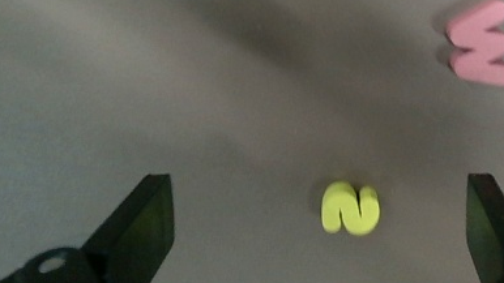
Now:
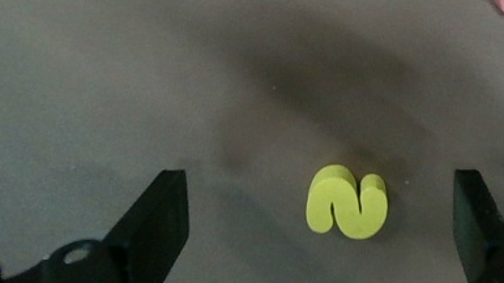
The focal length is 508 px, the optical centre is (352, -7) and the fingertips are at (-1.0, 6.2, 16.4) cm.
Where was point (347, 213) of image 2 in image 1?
[351, 216]
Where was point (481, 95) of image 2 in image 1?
[443, 131]
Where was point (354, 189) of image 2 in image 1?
[355, 198]
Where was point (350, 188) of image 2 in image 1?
[352, 198]
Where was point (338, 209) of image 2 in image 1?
[345, 213]
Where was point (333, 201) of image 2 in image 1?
[341, 208]
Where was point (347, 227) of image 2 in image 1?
[352, 227]
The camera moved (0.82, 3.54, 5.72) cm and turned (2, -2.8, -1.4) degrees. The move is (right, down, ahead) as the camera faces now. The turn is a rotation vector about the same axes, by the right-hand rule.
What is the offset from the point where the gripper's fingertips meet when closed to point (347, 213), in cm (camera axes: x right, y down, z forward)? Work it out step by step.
Match in image 1: (351, 216)
Lens distortion: small
Without the rotation = (351, 216) rotated by (-2, 2.8, 1.4) degrees = (370, 238)
Parallax in y = 238 - 213 = 25 px
Pixels from centre = 238 - (-7) = 245 px
Depth = (focal length * move down - pixels from centre * move ahead) / parallax = (508 * 3.54 - 245 * 5.72) / 25 = (1798.32 - 1401.4) / 25 = 396.92 / 25 = 15.9 cm
Right of the camera = (x - centre x) * depth / focal length = (347 - 352) * 15.9 / 508 = -0.2 cm
Down from the camera = (y - centre y) * depth / focal length = (213 - (-7)) * 15.9 / 508 = 6.9 cm
From the fingertips = (right, down, depth) - fingertips = (-0.2, 6.9, 15.9) - (-1.0, 6.2, 16.4) = (0.8, 0.7, -0.5) cm
If I closed now, would that point be between the fingertips? yes
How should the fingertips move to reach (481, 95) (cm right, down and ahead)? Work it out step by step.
Match in image 1: (443, 131)
Lens distortion: small
Without the rotation = (443, 131) rotated by (-2, 2.8, 1.4) degrees = (466, 154)
Parallax in y = 154 - 95 = 59 px
Pixels from centre = 154 - (-7) = 161 px
Depth = (focal length * move down - pixels from centre * move ahead) / parallax = (508 * 3.54 - 161 * 5.72) / 59 = (1798.32 - 920.92) / 59 = 877.4 / 59 = 14.9 cm
Right of the camera = (x - centre x) * depth / focal length = (481 - 352) * 14.9 / 508 = 3.8 cm
Down from the camera = (y - centre y) * depth / focal length = (95 - (-7)) * 14.9 / 508 = 3.0 cm
From the fingertips = (right, down, depth) - fingertips = (3.8, 3.0, 14.9) - (-1.0, 6.2, 16.4) = (4.8, -3.2, -1.5) cm
If I closed now, would that point be between the fingertips? no
